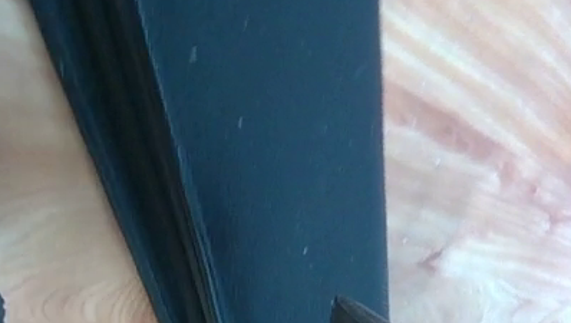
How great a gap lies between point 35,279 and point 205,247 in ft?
0.17

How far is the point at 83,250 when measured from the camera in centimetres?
17.3

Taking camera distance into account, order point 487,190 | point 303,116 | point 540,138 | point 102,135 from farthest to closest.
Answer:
point 540,138, point 487,190, point 303,116, point 102,135

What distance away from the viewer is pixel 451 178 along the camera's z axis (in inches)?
13.05

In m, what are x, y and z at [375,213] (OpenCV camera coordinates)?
(0.037, 0.023, 0.274)

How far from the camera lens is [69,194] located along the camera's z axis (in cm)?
16.4

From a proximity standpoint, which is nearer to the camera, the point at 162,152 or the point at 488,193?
the point at 162,152

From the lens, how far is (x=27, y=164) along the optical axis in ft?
0.50

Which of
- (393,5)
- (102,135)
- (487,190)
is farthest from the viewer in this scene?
(487,190)

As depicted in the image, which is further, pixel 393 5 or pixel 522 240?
pixel 522 240

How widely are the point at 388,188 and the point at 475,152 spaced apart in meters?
0.07

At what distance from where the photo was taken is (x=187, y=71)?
0.17 meters

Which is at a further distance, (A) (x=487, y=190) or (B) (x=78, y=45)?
(A) (x=487, y=190)

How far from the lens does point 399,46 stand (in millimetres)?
261

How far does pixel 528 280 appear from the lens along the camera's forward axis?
18.64 inches

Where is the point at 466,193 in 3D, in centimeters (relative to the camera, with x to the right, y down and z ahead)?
(9.4, 1.8, 35.1)

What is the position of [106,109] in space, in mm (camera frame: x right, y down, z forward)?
(-48, -14, 163)

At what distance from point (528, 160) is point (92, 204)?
298 mm

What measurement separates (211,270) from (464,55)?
16.8cm

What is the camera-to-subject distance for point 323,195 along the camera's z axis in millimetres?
238

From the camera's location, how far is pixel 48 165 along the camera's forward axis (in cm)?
15.7

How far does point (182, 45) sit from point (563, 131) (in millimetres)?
318
